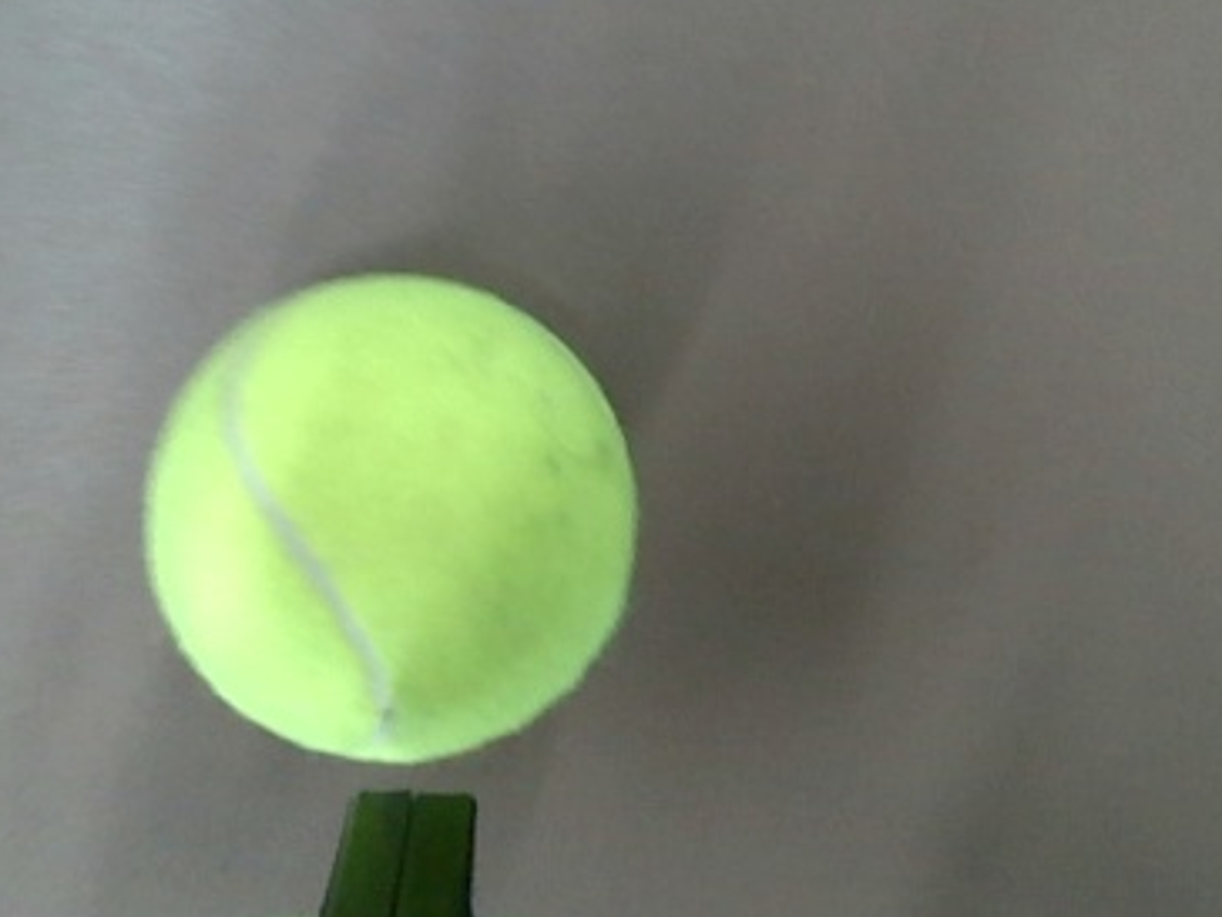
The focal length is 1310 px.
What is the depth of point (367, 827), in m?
0.151
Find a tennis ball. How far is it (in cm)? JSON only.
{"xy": [394, 485], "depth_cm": 16.2}
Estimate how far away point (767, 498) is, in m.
0.217
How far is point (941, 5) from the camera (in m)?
0.208
